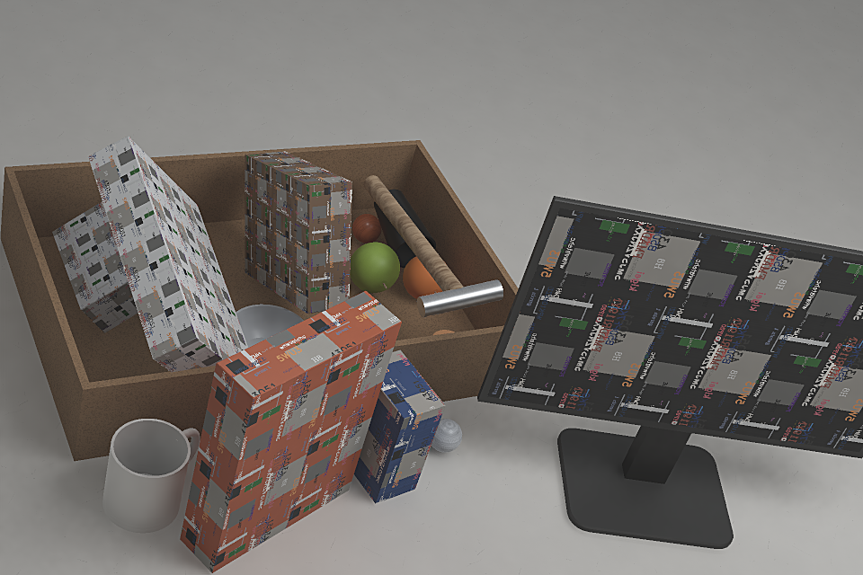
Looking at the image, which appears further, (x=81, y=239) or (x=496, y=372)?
(x=81, y=239)

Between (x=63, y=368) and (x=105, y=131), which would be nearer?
(x=63, y=368)

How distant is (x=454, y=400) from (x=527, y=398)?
0.185 meters

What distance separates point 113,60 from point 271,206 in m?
0.570

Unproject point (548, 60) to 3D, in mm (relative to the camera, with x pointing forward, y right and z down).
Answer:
(2594, 215, -417)

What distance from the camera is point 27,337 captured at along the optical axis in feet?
5.781

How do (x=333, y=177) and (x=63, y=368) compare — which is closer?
(x=63, y=368)

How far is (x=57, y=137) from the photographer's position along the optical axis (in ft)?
6.803

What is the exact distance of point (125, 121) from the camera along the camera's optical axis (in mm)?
2143

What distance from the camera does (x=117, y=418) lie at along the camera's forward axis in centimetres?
161.5

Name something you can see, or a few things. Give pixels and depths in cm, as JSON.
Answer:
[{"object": "ball", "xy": [367, 228], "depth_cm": 203.1}, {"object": "mug", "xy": [152, 457], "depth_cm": 162.3}]

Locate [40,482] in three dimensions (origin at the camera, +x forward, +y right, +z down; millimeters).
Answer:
(1600, -443, 221)

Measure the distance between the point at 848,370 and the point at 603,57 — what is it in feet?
3.651

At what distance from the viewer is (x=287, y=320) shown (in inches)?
73.07

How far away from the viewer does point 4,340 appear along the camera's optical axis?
1.748 m

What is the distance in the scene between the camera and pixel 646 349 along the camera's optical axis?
1.654 metres

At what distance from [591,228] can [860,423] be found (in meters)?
0.481

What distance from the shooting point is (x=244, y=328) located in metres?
1.843
